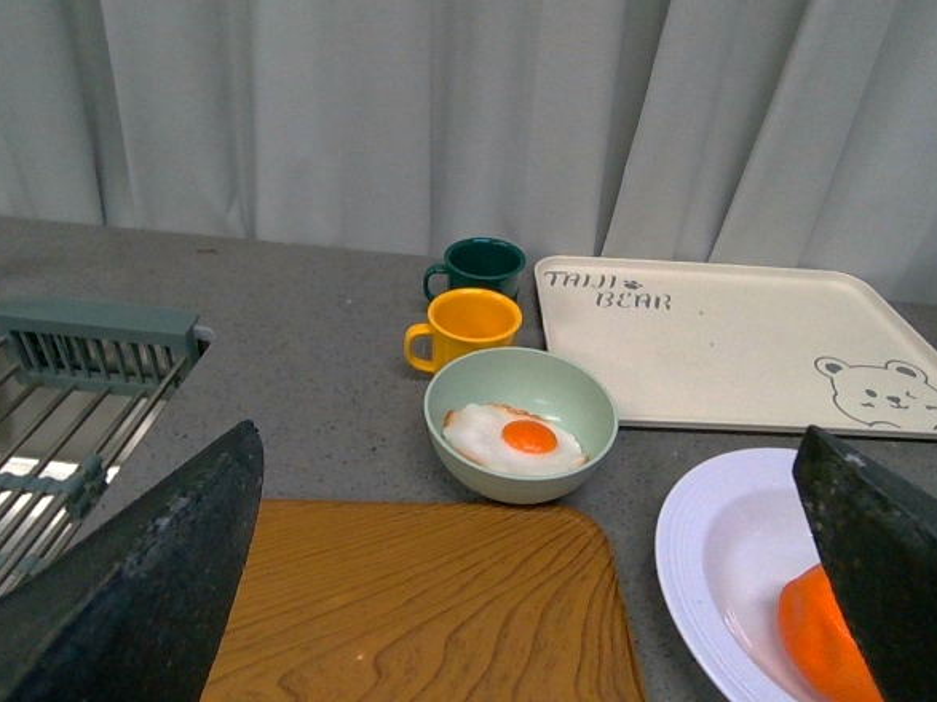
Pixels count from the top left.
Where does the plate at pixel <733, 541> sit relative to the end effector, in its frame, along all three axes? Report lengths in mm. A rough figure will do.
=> The move that takes the tool tip to the plate at pixel <733, 541>, in its own frame, is 165 millimeters right, 260 millimeters down and 209 millimeters forward.
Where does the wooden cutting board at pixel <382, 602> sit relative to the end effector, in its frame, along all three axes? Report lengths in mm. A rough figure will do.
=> The move that takes the tool tip to the wooden cutting board, in its own frame, is 57 millimeters left, 249 millimeters down and 156 millimeters forward.
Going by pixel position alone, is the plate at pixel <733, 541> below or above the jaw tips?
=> The plate at pixel <733, 541> appears below the jaw tips in the frame.
